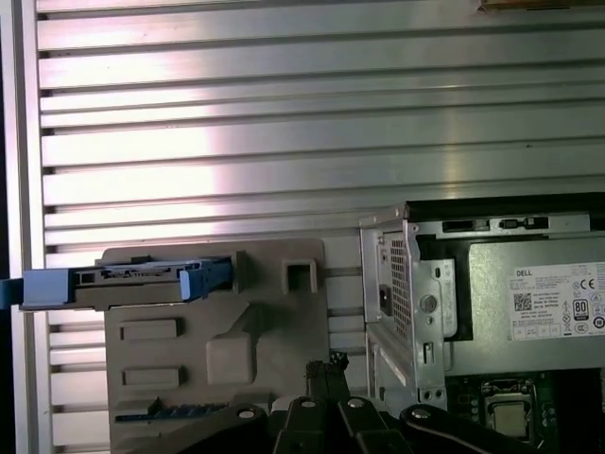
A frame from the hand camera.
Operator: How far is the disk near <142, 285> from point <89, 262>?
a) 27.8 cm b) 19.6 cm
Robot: b)
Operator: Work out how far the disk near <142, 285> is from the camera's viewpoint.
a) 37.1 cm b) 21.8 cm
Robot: b)
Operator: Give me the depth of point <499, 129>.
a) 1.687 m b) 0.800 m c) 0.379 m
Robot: c)
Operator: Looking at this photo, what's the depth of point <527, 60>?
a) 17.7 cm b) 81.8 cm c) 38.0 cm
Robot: c)
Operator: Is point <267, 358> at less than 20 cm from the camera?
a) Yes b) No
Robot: b)
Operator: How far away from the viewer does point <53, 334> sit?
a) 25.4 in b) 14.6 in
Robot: b)
